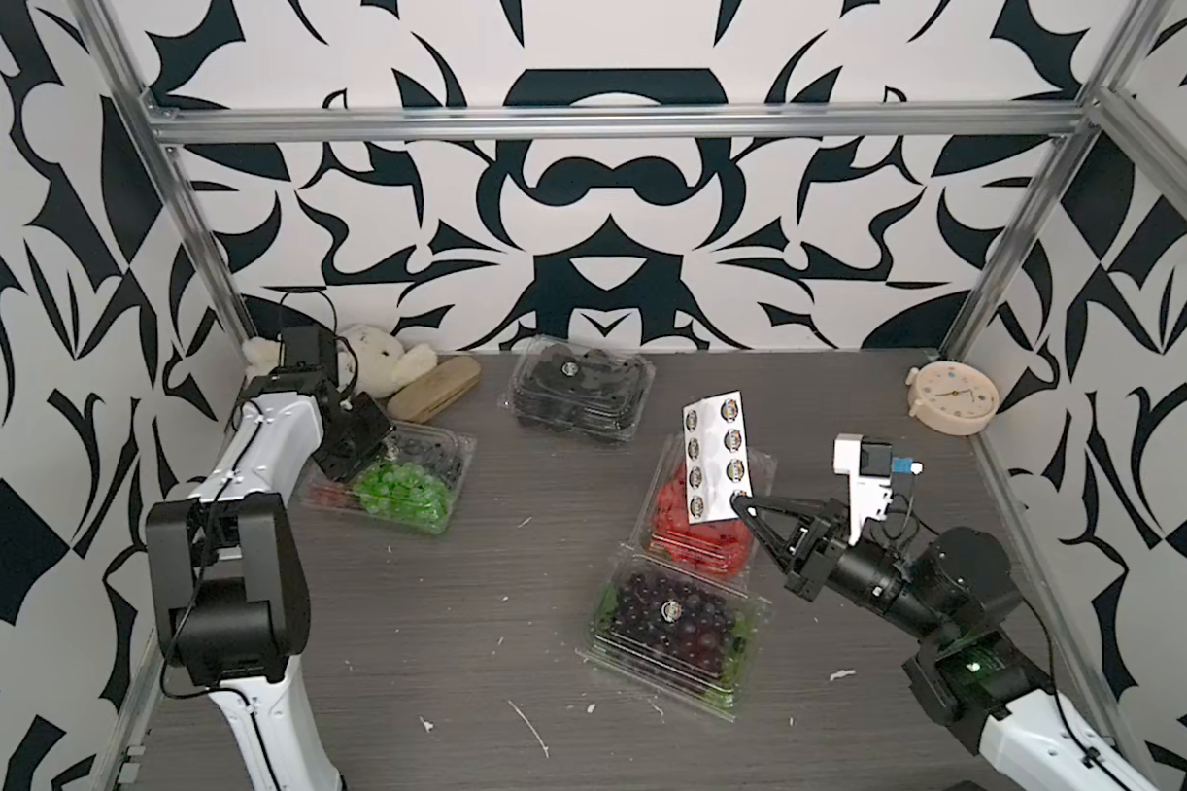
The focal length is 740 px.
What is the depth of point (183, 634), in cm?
52.6
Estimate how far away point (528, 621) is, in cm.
93.4
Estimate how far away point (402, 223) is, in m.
1.080
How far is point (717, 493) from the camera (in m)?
0.703
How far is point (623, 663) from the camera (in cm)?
84.0
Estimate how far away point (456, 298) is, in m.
1.187
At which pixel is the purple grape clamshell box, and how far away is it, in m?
(693, 638), 0.842 m
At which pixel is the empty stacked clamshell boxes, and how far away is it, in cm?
(560, 379), 109.0 cm
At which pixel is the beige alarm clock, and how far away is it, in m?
(946, 397), 1.139 m
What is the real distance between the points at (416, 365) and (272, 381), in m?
0.421
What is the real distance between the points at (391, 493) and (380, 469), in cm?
4.4
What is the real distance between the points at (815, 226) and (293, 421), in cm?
81.0
